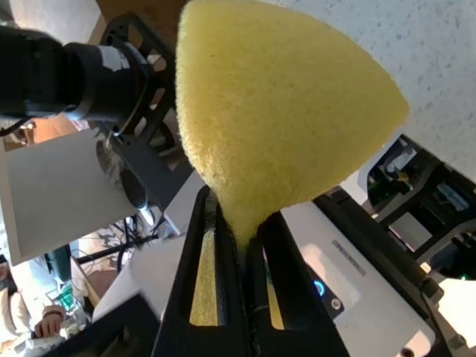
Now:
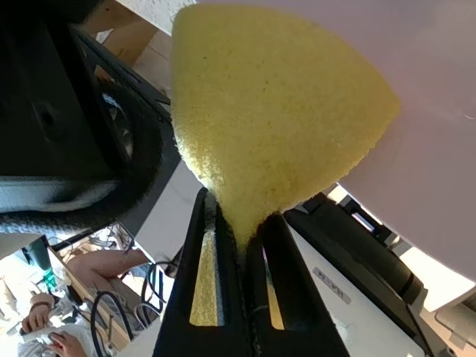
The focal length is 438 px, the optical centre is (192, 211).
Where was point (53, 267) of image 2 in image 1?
[72, 278]
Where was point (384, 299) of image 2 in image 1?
[400, 281]
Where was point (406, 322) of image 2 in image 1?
[419, 304]
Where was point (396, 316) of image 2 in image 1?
[409, 297]
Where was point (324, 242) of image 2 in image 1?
[347, 223]
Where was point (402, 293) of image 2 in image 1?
[417, 289]
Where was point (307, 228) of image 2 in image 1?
[329, 208]
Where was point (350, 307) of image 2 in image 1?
[364, 279]
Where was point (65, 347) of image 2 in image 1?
out of view
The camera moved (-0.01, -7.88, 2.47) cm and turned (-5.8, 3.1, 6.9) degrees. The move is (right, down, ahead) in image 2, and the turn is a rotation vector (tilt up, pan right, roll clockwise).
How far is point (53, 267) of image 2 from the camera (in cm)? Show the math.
Match in image 1: (72, 278)
Lens distortion: small
Corrected for the turn = (72, 278) rotated by (5.8, -3.1, -6.9) degrees = (54, 249)
Disparity in y = 249 - 267 = -18 px
Pixels from centre = 249 - 211 = 38 px
Depth = (focal length * move down - pixels from centre * move ahead) / disparity = (438 * (-7.88) - 38 * 2.47) / (-18) = (-3451.44 - 93.86) / (-18) = -3545.3 / (-18) = 197.0 cm
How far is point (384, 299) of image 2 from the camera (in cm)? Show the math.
Match in image 1: (400, 281)
Lens distortion: small
Corrected for the turn = (400, 281) rotated by (5.8, -3.1, -6.9) degrees = (374, 212)
Disparity in y = 212 - 299 = -87 px
Pixels from centre = 212 - 211 = 1 px
Depth = (focal length * move down - pixels from centre * move ahead) / disparity = (438 * (-7.88) - 1 * 2.47) / (-87) = (-3451.44 - 2.47) / (-87) = -3453.91 / (-87) = 39.7 cm
